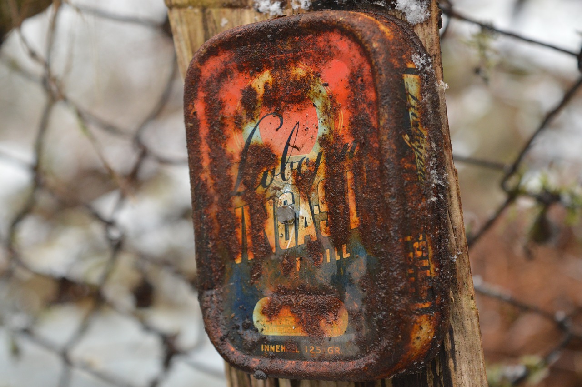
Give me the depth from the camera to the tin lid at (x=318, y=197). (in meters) 0.174 m.
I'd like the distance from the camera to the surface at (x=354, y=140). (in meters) 0.167 m.
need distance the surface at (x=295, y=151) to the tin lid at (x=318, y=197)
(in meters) 0.015 m.
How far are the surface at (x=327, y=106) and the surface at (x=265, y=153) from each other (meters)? 0.024 m.
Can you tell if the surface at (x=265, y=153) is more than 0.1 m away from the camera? Yep.
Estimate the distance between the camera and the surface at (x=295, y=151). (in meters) 0.178 m.
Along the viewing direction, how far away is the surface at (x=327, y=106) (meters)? 0.172 m.
